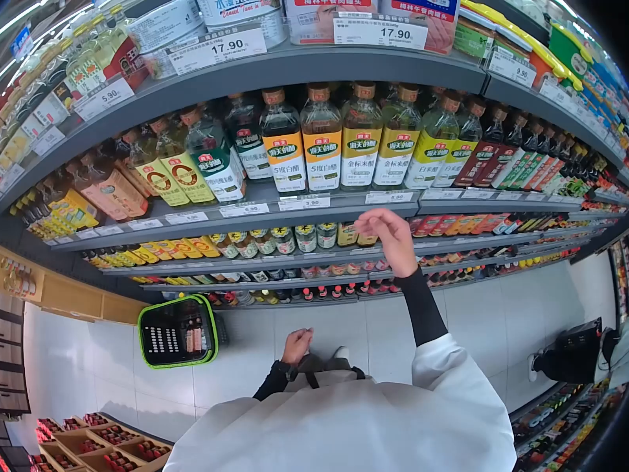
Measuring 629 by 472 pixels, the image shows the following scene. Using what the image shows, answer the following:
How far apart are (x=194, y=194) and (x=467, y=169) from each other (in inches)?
22.94

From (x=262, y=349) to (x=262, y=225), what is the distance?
1.049 m

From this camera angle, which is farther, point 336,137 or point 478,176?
point 478,176

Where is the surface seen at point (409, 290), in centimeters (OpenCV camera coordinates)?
(17.0, 9.3, 39.5)

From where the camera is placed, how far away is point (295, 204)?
468 mm

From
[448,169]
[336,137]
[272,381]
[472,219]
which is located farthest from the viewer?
[472,219]

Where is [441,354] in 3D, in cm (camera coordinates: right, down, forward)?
(23.6, 20.9, 35.5)

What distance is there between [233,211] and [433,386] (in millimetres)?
511

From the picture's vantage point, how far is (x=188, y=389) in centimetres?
126.0

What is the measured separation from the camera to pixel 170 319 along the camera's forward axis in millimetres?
1358

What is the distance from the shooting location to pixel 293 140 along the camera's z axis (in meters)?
0.365

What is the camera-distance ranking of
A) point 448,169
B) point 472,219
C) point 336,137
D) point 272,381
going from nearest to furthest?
point 336,137 < point 448,169 < point 272,381 < point 472,219

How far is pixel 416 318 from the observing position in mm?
405

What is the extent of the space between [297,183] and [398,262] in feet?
0.781

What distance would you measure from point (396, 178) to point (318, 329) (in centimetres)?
110.5

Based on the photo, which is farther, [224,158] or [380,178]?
[380,178]

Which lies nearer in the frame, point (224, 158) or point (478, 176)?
point (224, 158)

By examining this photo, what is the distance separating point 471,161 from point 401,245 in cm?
25.7

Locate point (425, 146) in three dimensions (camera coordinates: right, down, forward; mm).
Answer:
(196, -155, 368)

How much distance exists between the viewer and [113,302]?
92.3 cm

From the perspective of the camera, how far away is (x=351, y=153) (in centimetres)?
40.0

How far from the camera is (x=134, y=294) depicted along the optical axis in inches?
43.15

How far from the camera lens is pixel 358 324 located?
1.405 metres
